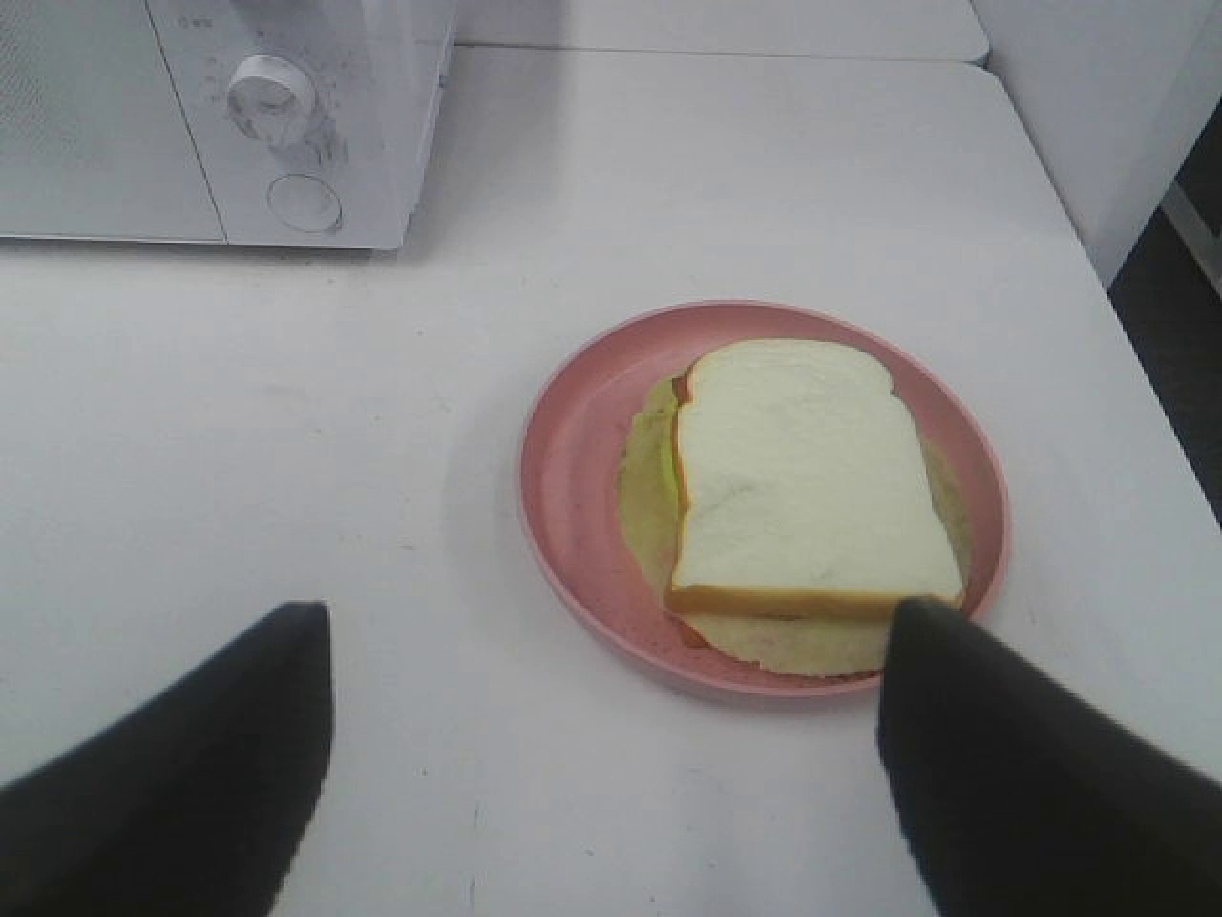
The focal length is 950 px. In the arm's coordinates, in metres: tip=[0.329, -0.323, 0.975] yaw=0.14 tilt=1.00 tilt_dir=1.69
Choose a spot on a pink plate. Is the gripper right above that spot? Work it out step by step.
Pink plate: pixel (571, 411)
Spot straight below the gripper: below the picture
Error right in the picture ~ -0.003 m
Error up in the picture ~ 0.221 m
Picture right, in the arm's axes = (cos(yaw), sin(yaw)) = (cos(0.14), sin(0.14)) = (0.990, 0.140)
Picture up, in the arm's axes = (-sin(yaw), cos(yaw)) = (-0.140, 0.990)
Move = error right * picture right + error up * picture up = -0.003 * (0.990, 0.140) + 0.221 * (-0.140, 0.990) = (-0.034, 0.218) m
New position = tip + move = (0.329, -0.323) + (-0.034, 0.218) = (0.295, -0.105) m
Distance to move = sqrt((-0.034)**2 + 0.218**2) = 0.221 m
Lined up (within 0.02 m)? 0.221 >= 0.02, so no
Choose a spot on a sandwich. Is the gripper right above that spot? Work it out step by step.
Sandwich: pixel (814, 490)
Spot straight below the gripper: below the picture
Error right in the picture ~ 0.091 m
Error up in the picture ~ 0.153 m
Picture right, in the arm's axes = (cos(yaw), sin(yaw)) = (cos(0.14), sin(0.14)) = (0.990, 0.140)
Picture up, in the arm's axes = (-sin(yaw), cos(yaw)) = (-0.140, 0.990)
Move = error right * picture right + error up * picture up = 0.091 * (0.990, 0.140) + 0.153 * (-0.140, 0.990) = (0.069, 0.164) m
New position = tip + move = (0.329, -0.323) + (0.069, 0.164) = (0.398, -0.159) m
Distance to move = sqrt(0.069**2 + 0.164**2) = 0.178 m
Lined up (within 0.02 m)? 0.178 >= 0.02, so no
